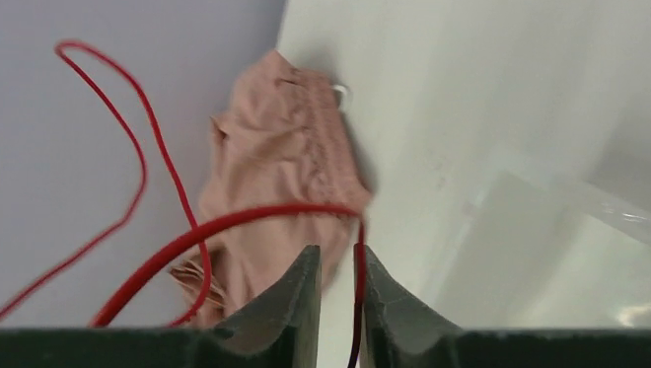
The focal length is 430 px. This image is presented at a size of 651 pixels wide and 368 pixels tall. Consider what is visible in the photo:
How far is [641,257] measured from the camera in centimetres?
20.7

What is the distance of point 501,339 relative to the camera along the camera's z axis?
3.3cm

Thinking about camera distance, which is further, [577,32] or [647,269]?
[577,32]

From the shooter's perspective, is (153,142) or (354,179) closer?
(354,179)

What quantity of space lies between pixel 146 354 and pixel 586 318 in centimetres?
25.6

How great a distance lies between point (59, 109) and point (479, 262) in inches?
19.78

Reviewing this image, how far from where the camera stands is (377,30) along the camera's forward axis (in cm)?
40.4

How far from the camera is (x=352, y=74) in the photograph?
1.405ft

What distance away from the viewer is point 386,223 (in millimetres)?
368

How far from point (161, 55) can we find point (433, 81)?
36.5cm

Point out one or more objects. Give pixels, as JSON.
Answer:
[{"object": "red cable", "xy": [219, 224]}]

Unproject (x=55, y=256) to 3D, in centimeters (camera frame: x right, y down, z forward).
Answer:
(-34.8, 9.3, 55.5)

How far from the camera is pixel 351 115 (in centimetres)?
42.3

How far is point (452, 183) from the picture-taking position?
0.313 metres

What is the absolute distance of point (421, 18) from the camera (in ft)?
1.171

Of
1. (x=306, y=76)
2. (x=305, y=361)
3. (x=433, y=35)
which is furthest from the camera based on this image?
(x=306, y=76)

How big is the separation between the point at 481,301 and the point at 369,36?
27.3cm

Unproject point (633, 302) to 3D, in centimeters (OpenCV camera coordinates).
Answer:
(15.7, 6.0, 20.8)
